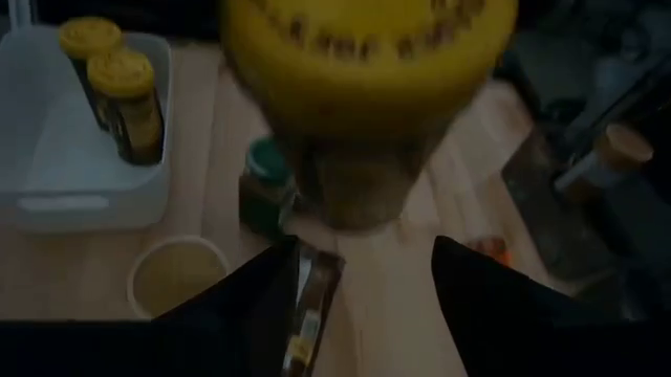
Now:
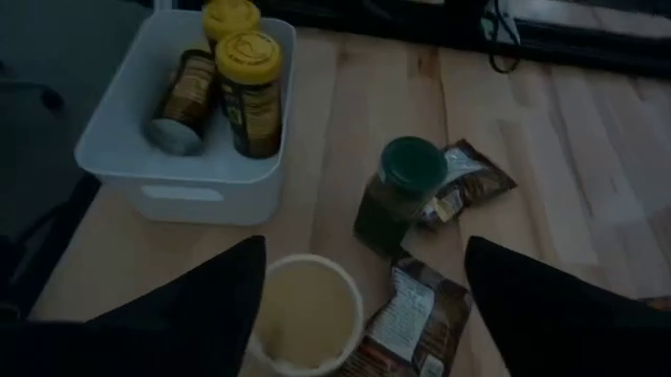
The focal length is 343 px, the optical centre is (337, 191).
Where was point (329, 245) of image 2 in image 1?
[219, 235]
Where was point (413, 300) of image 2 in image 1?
hidden
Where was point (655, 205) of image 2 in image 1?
[479, 175]
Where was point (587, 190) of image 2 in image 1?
[432, 168]
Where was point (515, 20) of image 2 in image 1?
hidden
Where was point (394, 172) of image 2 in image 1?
[256, 164]
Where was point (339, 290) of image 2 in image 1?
[211, 259]
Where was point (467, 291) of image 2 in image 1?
[340, 260]
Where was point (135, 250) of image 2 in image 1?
[18, 265]
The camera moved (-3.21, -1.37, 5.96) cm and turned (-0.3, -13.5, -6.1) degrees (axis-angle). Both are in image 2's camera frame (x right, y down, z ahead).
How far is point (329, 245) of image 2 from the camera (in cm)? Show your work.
In image 1: (219, 235)
Lens distortion: small
With the camera's turn undone = (219, 235) rotated by (0.3, 13.5, 6.1) degrees = (300, 223)
Disparity in x = 300 - 329 = -29 px
Pixels from centre = 300 - 337 = -37 px
Depth = (focal length * move right - pixels from centre * move ahead) / disparity = (343 * (-3.21) - (-37) * 5.96) / (-29) = (-1101.03 - (-220.52)) / (-29) = -880.51 / (-29) = 30.4 cm
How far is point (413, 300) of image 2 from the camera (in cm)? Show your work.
In image 1: hidden, so can't triangulate
Depth ~ 26.7 cm
